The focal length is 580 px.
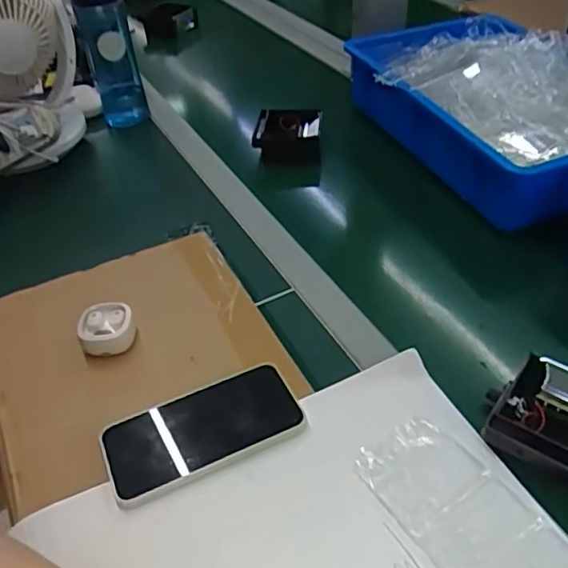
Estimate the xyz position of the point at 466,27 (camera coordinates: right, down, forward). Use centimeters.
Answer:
(27.7, -39.0, 88.9)

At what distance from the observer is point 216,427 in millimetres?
484

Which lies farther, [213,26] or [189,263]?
[213,26]

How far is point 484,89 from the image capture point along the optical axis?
28.80 inches

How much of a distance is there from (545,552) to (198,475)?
25.2cm

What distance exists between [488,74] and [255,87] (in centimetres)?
72.4

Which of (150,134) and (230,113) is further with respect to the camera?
(230,113)

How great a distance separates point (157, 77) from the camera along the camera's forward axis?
4.348ft

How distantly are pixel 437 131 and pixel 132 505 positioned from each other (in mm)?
588

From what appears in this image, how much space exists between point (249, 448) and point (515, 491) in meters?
0.203

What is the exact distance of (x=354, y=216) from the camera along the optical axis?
121.6cm

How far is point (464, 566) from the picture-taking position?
393 millimetres

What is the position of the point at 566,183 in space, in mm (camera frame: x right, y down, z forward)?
(312, -111, 647)

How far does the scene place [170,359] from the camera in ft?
1.833

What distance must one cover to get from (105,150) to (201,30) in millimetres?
543

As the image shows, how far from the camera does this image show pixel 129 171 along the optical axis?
3.097 ft

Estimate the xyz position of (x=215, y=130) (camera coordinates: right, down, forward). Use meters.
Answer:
(-0.177, -0.396, 1.510)

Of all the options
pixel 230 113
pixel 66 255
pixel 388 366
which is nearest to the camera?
pixel 388 366

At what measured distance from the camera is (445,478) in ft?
1.450

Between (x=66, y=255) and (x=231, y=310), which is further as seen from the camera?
(x=66, y=255)

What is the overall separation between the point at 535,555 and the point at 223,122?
127.8cm

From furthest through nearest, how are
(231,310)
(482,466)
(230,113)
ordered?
(230,113)
(231,310)
(482,466)

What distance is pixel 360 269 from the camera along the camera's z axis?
1.198 m
